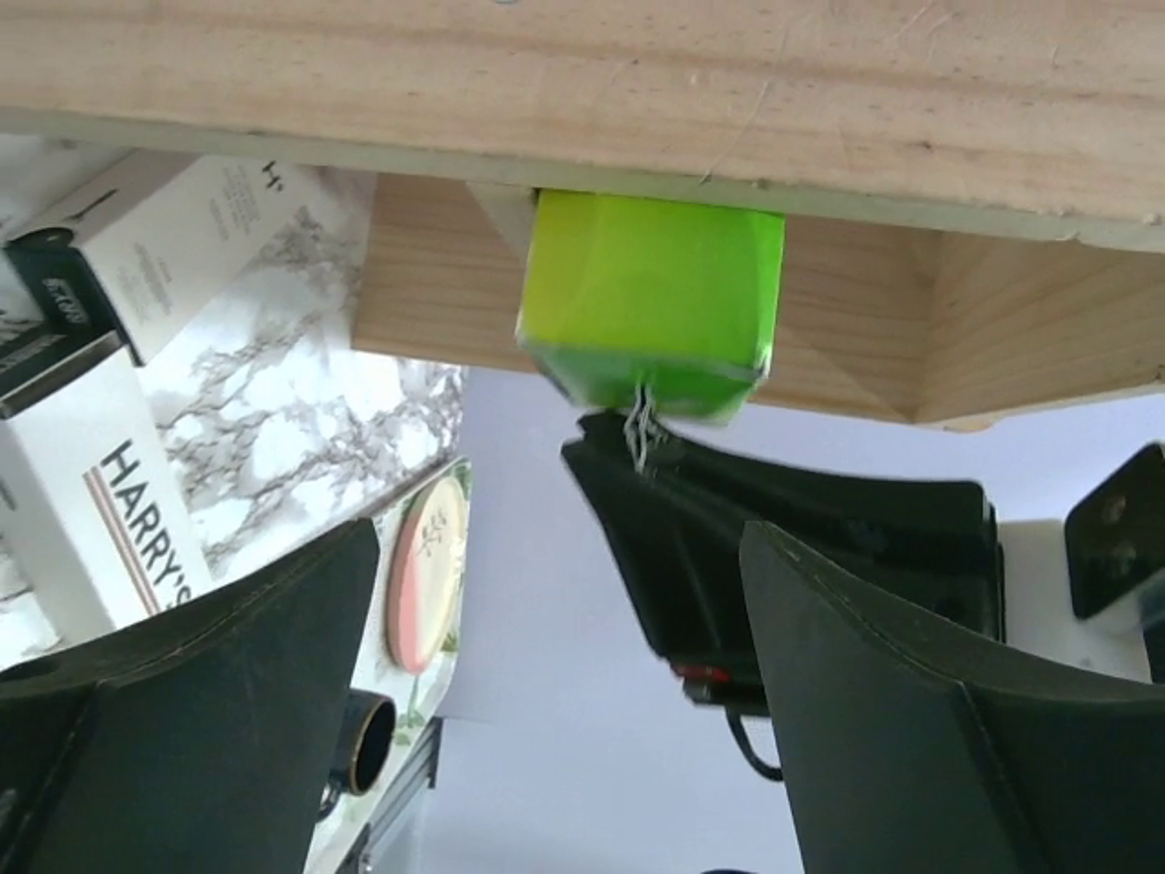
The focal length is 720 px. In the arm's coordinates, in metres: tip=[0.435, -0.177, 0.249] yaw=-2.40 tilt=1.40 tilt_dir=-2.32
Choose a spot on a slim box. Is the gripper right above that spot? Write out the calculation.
Slim box: pixel (95, 523)
Going straight down, the gripper lands: left of the picture
Error right in the picture ~ 0.050 m
Error up in the picture ~ -0.100 m
Picture right, in the arm's axes = (cos(yaw), sin(yaw)) = (cos(-2.40), sin(-2.40)) = (-0.737, -0.675)
Picture up, in the arm's axes = (-sin(yaw), cos(yaw)) = (0.675, -0.737)
Move = error right * picture right + error up * picture up = 0.050 * (-0.737, -0.675) + (-0.100) * (0.675, -0.737) = (-0.104, 0.040) m
Target = tip + move = (0.435, -0.177) + (-0.104, 0.040) = (0.331, -0.137) m
Length of the move = sqrt((-0.104)**2 + 0.040**2) = 0.111 m
Lined up (within 0.02 m)? 0.111 >= 0.02, so no
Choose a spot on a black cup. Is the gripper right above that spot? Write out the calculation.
Black cup: pixel (370, 714)
Going straight down, the gripper lands: left of the picture
Error right in the picture ~ 0.085 m
Error up in the picture ~ -0.335 m
Picture right, in the arm's axes = (cos(yaw), sin(yaw)) = (cos(-2.40), sin(-2.40)) = (-0.737, -0.675)
Picture up, in the arm's axes = (-sin(yaw), cos(yaw)) = (0.675, -0.737)
Move = error right * picture right + error up * picture up = 0.085 * (-0.737, -0.675) + (-0.335) * (0.675, -0.737) = (-0.289, 0.190) m
Target = tip + move = (0.435, -0.177) + (-0.289, 0.190) = (0.146, 0.013) m
Length of the move = sqrt((-0.289)**2 + 0.190**2) = 0.346 m
Lined up (within 0.02 m)? 0.346 >= 0.02, so no
